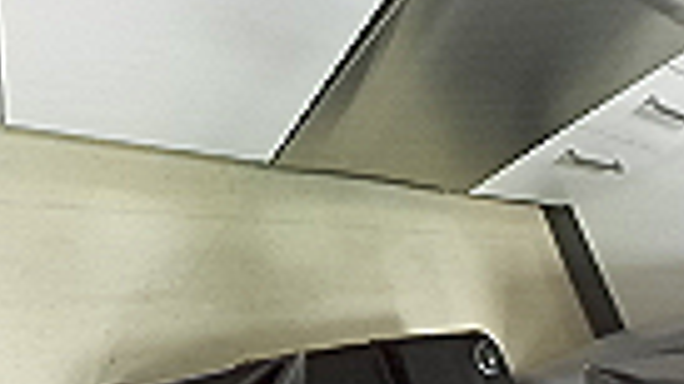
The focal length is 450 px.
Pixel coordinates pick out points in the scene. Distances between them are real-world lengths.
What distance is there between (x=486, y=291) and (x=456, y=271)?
0.380ft

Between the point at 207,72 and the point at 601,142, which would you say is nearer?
the point at 207,72

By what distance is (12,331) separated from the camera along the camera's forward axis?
30.06 inches

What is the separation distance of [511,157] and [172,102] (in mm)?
832

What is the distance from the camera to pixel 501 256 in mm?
1419

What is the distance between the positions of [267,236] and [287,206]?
9.9cm

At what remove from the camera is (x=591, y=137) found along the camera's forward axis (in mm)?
1139

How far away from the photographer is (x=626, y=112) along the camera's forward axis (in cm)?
105.5

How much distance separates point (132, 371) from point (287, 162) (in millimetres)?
498

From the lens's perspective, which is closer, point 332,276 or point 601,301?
point 332,276

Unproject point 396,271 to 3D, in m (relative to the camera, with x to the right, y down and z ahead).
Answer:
(0.144, 0.209, 1.181)

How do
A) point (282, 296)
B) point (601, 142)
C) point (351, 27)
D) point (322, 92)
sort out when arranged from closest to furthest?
point (351, 27)
point (322, 92)
point (282, 296)
point (601, 142)

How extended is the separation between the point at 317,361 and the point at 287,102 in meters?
0.457

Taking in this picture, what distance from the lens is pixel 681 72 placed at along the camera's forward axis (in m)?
0.935

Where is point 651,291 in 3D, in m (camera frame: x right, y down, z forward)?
(0.948, 0.307, 1.341)

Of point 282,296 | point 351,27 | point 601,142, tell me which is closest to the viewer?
point 351,27

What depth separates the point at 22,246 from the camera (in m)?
0.820

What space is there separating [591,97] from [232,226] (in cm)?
84.5

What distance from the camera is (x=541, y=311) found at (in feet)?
4.557

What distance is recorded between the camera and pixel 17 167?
869 mm

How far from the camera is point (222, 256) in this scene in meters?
0.971

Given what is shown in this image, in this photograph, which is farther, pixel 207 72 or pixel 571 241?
pixel 571 241

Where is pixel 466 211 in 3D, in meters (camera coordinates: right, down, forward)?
(0.403, 0.065, 1.445)
